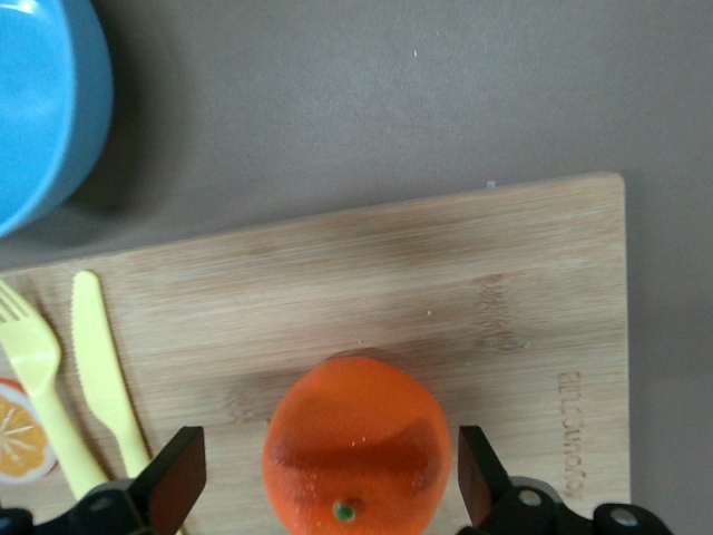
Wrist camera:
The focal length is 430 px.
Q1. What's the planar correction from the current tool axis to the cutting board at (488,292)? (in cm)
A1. Right 6.5 centimeters; up 5.2 centimeters

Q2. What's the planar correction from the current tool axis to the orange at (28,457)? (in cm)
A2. Left 15.7 centimeters; down 3.6 centimeters

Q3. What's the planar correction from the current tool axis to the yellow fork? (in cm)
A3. Left 14.3 centimeters; up 2.8 centimeters

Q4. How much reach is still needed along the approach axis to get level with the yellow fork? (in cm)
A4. 3.5 centimeters

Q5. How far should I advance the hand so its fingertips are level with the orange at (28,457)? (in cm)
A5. 4.9 centimeters

